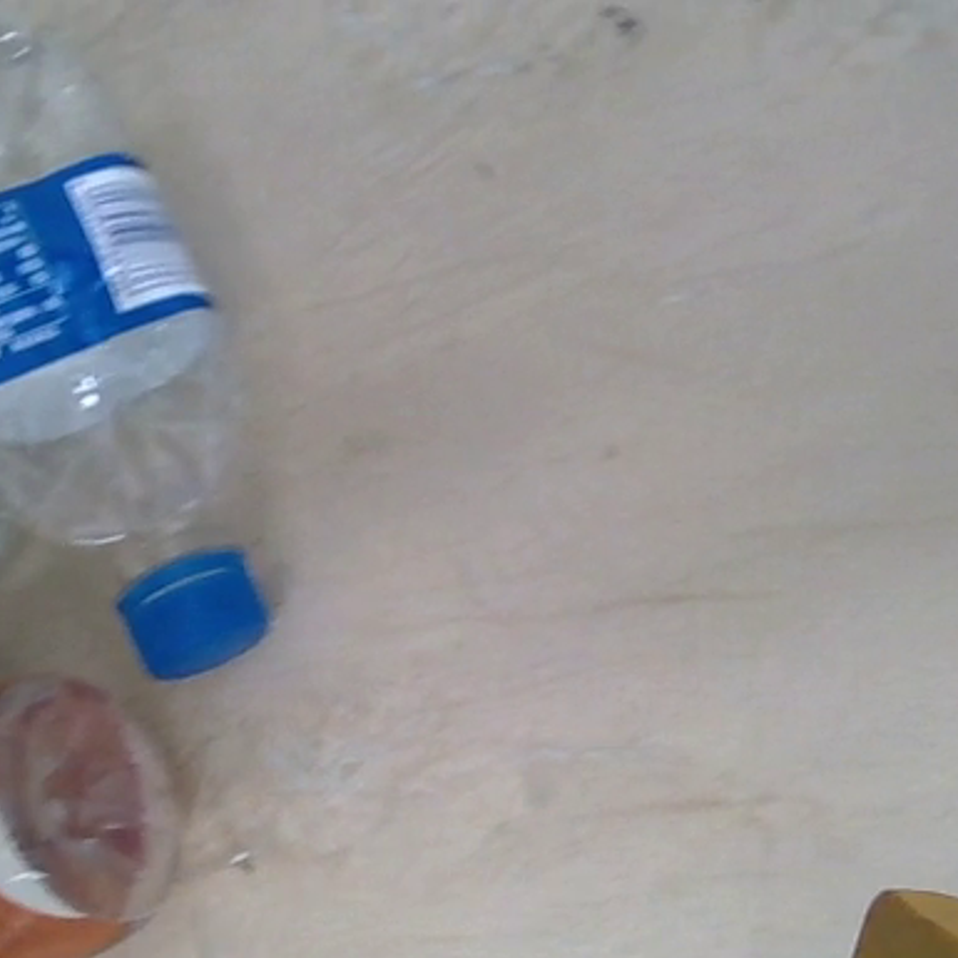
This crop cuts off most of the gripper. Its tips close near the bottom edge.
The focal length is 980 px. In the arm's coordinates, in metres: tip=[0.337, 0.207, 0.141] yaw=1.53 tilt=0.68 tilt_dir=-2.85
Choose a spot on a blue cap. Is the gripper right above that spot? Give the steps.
Blue cap: pixel (190, 610)
Spot straight below the gripper: (514, 835)
Error right in the image ≈ -0.064 m
Error up in the image ≈ 0.047 m
Image right, in the arm's axes = (cos(yaw), sin(yaw)) = (cos(1.53), sin(1.53)) = (0.041, 0.999)
Image up, in the arm's axes = (-sin(yaw), cos(yaw)) = (-0.999, 0.041)
Move = error right × image right + error up × image up = -0.064 × (0.041, 0.999) + 0.047 × (-0.999, 0.041) = (-0.050, -0.062) m
New position = tip + move = (0.337, 0.207) + (-0.050, -0.062) = (0.287, 0.145) m
Length of the move = √((-0.050)² + (-0.062)²) = 0.080 m
Lined up (within 0.02 m)? 0.080 ≥ 0.02, so no
